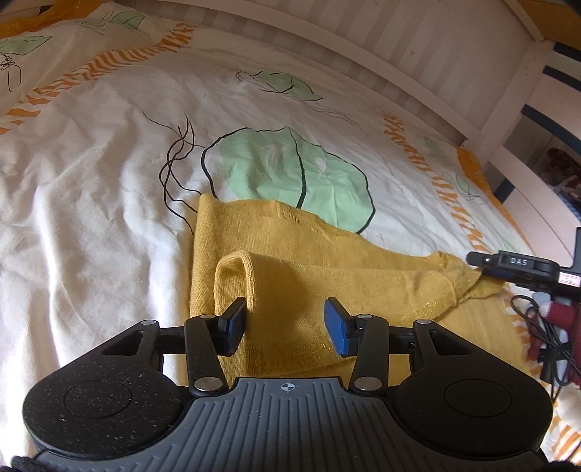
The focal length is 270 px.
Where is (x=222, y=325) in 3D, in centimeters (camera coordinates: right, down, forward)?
(-2.6, 3.3, 10.3)

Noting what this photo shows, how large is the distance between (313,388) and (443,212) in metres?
0.534

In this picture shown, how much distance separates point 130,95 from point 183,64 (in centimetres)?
30.8

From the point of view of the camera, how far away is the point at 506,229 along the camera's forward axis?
0.622m

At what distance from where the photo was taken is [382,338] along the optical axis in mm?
84

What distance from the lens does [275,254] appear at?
217 millimetres

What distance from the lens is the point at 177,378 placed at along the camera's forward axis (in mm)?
115

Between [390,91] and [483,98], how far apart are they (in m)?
0.529

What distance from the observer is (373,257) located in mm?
261

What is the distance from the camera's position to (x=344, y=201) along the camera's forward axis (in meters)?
0.324

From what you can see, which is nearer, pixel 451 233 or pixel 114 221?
pixel 114 221

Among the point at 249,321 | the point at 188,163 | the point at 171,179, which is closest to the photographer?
the point at 249,321

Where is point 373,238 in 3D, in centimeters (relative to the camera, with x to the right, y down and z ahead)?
(9.8, -0.4, 29.8)

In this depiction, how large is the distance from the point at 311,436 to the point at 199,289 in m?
0.134

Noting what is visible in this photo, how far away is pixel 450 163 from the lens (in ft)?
2.840

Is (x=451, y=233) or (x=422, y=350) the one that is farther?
(x=451, y=233)

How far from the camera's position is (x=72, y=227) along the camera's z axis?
0.487ft

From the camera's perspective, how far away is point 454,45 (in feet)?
2.513

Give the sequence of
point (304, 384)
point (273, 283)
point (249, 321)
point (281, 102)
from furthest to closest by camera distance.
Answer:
point (281, 102) → point (273, 283) → point (249, 321) → point (304, 384)

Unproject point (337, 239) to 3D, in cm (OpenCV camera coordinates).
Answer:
(4.9, -0.3, 26.3)

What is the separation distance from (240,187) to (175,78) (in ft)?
1.164

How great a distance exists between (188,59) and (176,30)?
0.268 m
